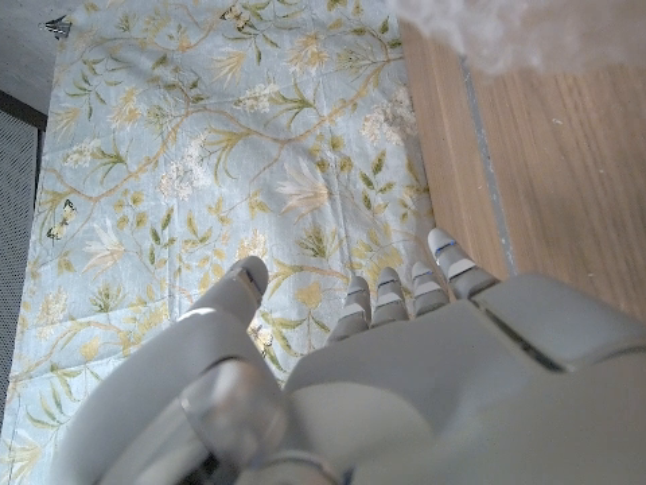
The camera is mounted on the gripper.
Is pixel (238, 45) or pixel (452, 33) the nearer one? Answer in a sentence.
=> That's pixel (452, 33).
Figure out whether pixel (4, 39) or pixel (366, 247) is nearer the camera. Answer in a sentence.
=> The closer one is pixel (366, 247).
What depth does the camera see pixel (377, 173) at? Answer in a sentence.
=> It's 55.2cm away.
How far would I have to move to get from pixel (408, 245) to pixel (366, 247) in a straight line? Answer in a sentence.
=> I'd say 7.1cm.
